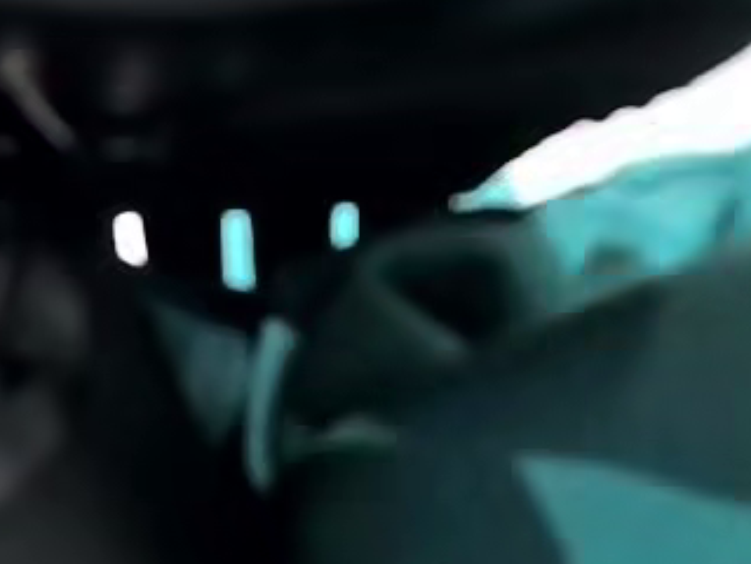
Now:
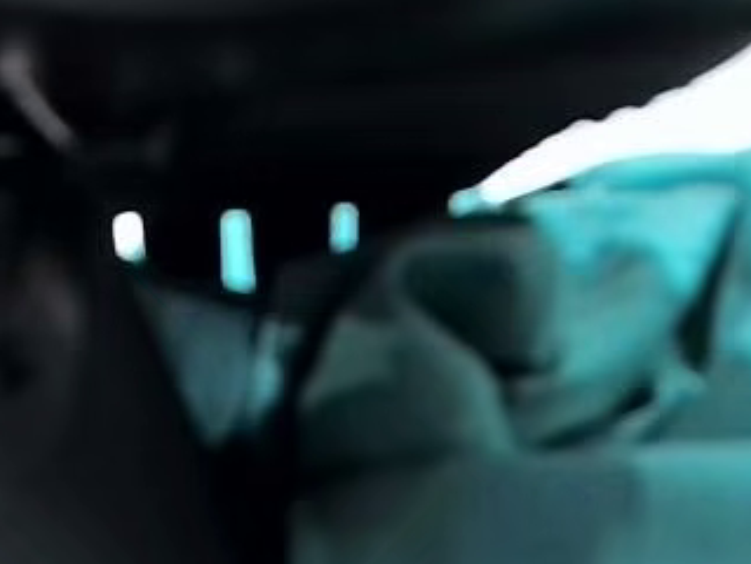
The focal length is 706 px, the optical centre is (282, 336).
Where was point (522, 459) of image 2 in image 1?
moved
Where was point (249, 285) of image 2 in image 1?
moved
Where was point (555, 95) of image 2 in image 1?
on the gripper
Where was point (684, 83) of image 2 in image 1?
on the gripper
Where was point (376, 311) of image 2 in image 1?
moved
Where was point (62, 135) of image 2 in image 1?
on the gripper
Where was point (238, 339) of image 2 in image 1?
moved
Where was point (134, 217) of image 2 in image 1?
moved
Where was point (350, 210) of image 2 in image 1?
moved
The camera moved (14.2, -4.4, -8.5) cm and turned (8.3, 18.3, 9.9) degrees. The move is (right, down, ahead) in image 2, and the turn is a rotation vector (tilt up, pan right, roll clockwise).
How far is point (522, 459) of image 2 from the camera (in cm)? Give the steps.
Match in image 1: it moved, so can't triangulate
Estimated depth: about 7.3 cm
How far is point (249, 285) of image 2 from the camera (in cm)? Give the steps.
Match in image 1: it moved, so can't triangulate
Estimated depth: about 8.1 cm
